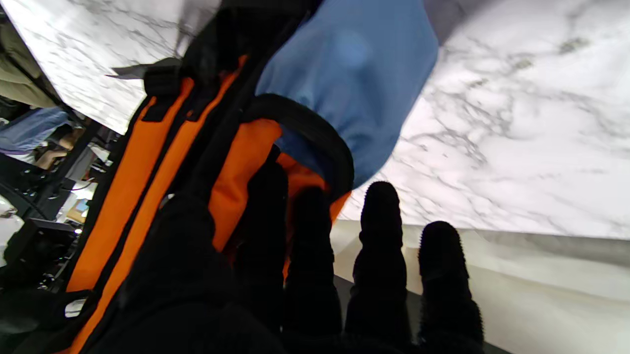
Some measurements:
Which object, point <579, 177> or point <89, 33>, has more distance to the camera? point <89, 33>
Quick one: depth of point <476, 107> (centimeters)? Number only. 22.4
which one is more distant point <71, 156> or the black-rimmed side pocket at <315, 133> point <71, 156>
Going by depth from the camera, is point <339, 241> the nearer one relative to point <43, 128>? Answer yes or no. yes
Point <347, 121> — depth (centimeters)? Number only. 12.3
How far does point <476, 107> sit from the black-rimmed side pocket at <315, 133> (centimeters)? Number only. 17.4
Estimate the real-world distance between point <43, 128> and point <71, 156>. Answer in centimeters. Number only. 118.4
